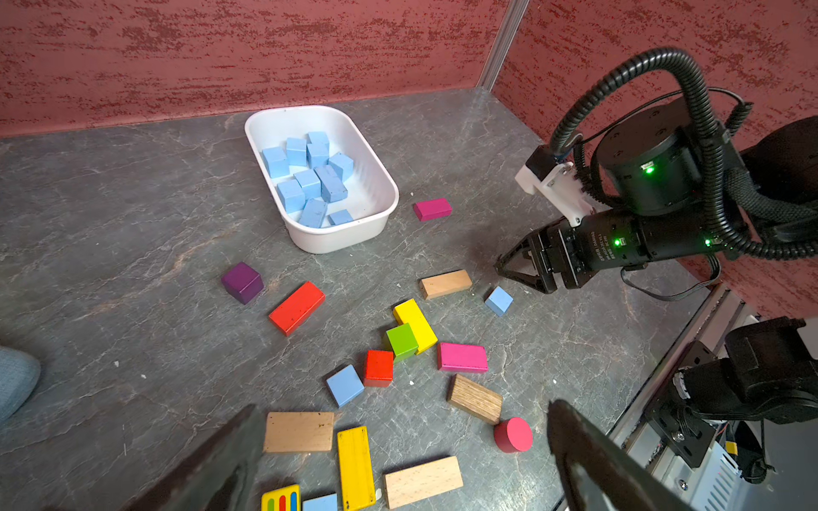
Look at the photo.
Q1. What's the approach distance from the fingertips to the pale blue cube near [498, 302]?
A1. 276 millimetres

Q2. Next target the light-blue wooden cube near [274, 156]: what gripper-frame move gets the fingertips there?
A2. left: 202 millimetres, up: 13 millimetres, forward: 395 millimetres

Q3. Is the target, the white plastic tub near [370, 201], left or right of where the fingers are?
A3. left

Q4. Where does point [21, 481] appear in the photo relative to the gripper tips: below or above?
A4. below

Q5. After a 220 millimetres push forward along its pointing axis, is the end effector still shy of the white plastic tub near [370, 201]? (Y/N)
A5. Y

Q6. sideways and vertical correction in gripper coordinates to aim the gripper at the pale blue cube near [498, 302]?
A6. right: 133 millimetres, down: 157 millimetres

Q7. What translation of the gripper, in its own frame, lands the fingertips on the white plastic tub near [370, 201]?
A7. left: 58 millimetres, down: 55 millimetres, forward: 401 millimetres

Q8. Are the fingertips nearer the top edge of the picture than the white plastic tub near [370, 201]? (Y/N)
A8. N

